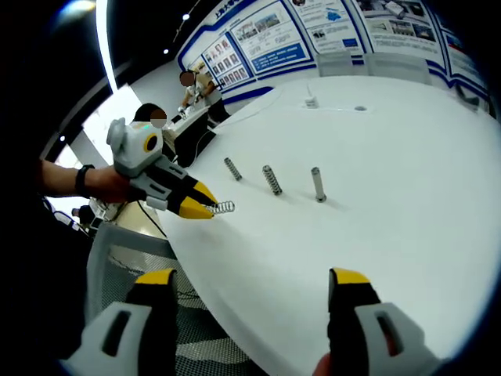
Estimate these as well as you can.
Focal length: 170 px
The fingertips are 78 mm off the table.
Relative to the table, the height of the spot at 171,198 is 113 mm.
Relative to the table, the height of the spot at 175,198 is 109 mm.
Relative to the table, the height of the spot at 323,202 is 0 mm.
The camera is 199 mm above the table.
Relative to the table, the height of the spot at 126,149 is 204 mm.
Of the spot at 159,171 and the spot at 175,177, the spot at 175,177 is lower.
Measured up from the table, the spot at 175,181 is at 116 mm.
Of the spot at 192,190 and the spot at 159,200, the spot at 192,190 is lower.
